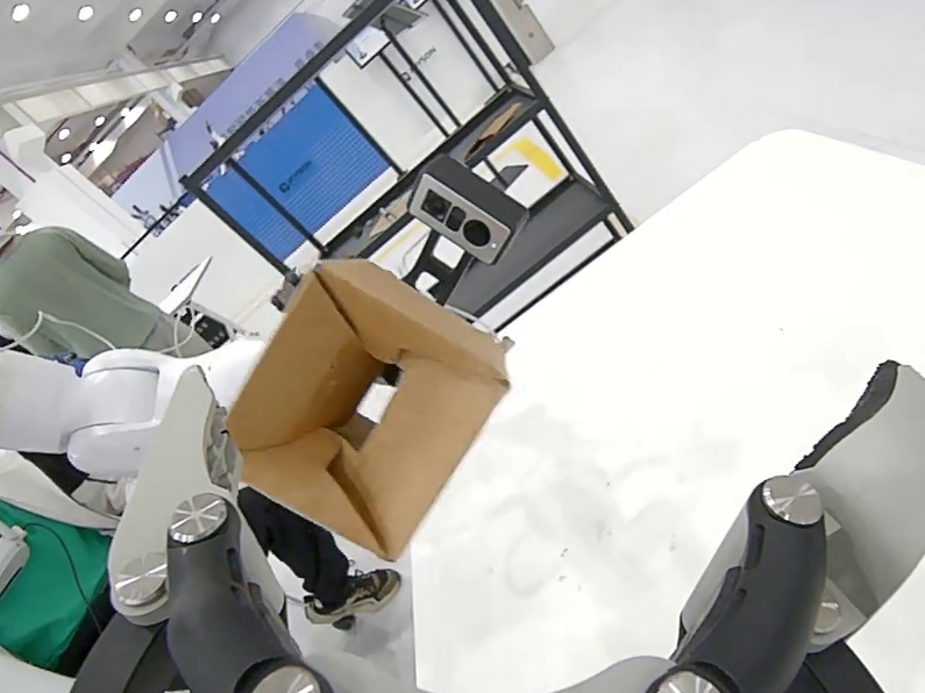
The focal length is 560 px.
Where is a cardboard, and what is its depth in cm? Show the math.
Position in the image: (367, 479)
Endpoints: (266, 348), (461, 460)
Size in pixels = sqrt((461 - 266)^2 + (460 - 348)^2) = 225 px
True size ≈ 7.8 cm
Distance = focal length * true size / size in pixels = 560 * 7.8 / 225 = 19.4 cm
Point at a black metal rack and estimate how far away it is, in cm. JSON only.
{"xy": [578, 202], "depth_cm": 160.9}
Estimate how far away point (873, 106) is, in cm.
166.1
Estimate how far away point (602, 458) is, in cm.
49.5
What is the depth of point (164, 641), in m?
0.083
